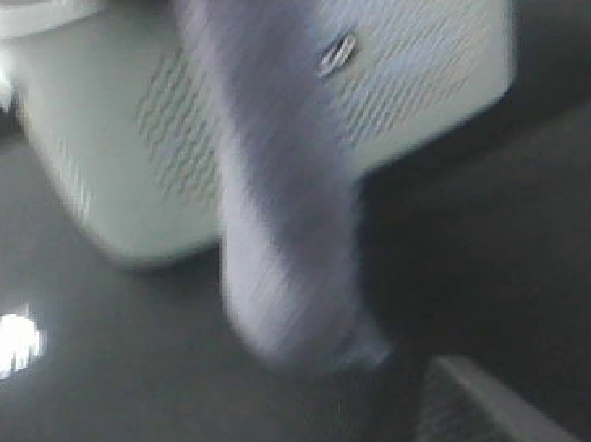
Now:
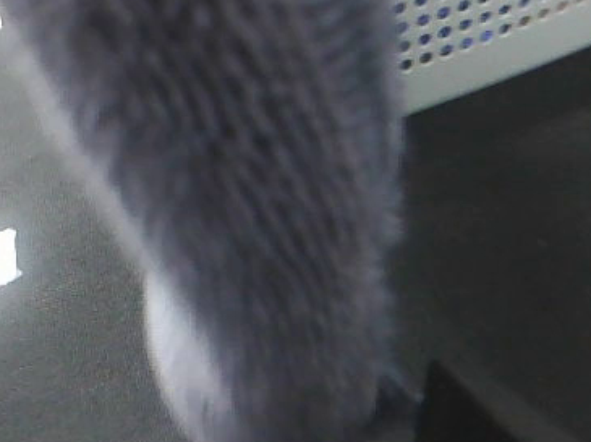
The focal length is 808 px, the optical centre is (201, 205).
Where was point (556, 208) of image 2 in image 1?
[435, 235]
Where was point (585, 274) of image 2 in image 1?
[462, 273]
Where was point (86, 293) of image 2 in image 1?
[103, 346]
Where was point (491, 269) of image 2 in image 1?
[400, 280]
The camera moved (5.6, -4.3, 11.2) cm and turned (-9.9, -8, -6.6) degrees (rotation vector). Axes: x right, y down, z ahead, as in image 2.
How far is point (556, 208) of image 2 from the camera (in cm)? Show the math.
In image 1: (435, 235)
Lens distortion: small
Without the rotation = (435, 235) rotated by (9.9, 8, 6.6) degrees = (568, 128)
Shift in y = 128 - 208 = -80 px
Pixels from centre = 128 - 205 = -77 px
Depth = (focal length × move down - pixels from centre × move ahead) / shift = (808 × (-4.3) - (-77) × 11.2) / (-80) = (-3474.4 - (-862.4)) / (-80) = -2612 / (-80) = 32.6 cm
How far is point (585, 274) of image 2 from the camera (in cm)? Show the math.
In image 1: (462, 273)
Lens distortion: small
Without the rotation = (462, 273) rotated by (9.9, 8, 6.6) degrees = (590, 171)
Shift in y = 171 - 274 = -103 px
Pixels from centre = 171 - 205 = -34 px
Depth = (focal length × move down - pixels from centre × move ahead) / shift = (808 × (-4.3) - (-34) × 11.2) / (-103) = (-3474.4 - (-380.8)) / (-103) = -3093.6 / (-103) = 30.0 cm
